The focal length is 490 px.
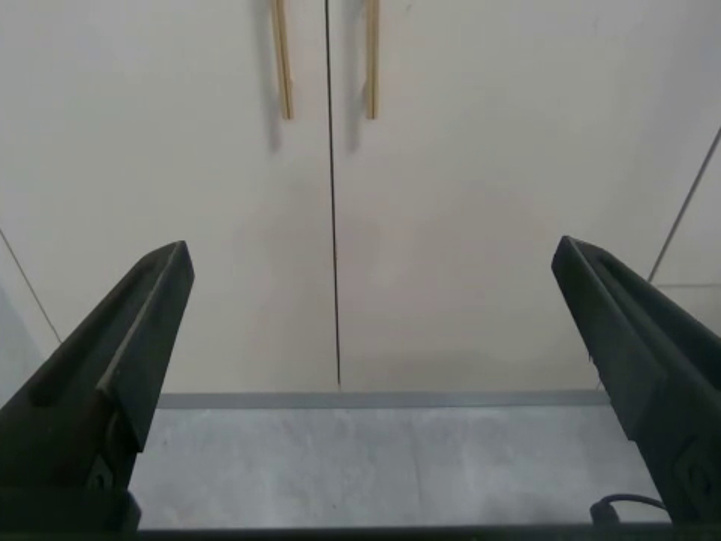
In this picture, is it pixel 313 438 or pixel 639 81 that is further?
pixel 313 438

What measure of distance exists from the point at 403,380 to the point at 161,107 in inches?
19.75

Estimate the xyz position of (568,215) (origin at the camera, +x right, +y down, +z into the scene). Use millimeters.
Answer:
(239, -63, 568)

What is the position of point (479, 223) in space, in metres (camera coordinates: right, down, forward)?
(0.138, -0.054, 0.570)

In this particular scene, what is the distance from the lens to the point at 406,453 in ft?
2.56

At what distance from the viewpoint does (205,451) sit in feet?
2.55

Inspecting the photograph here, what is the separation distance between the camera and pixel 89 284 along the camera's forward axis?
1.980ft

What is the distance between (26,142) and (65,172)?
0.04 meters

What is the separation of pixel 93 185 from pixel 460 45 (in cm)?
40.5

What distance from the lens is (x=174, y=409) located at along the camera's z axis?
83.2 cm

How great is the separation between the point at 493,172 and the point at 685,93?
0.19m

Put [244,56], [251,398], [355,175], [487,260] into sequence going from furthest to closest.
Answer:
[251,398] → [487,260] → [355,175] → [244,56]

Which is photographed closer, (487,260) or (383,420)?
(487,260)

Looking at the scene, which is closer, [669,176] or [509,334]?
[669,176]

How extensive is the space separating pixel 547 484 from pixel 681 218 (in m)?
0.43

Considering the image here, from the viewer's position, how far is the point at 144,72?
45.2 centimetres

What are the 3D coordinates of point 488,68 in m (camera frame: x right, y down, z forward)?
(0.121, -0.189, 0.463)

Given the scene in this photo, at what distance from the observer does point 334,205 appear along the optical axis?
21.67 inches

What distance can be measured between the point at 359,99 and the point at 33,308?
1.661 feet

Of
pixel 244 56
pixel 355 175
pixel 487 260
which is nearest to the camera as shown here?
pixel 244 56

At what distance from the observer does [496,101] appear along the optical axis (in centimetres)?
48.3

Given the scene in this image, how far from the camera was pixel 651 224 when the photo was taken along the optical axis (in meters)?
0.58

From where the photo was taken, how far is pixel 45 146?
492 millimetres
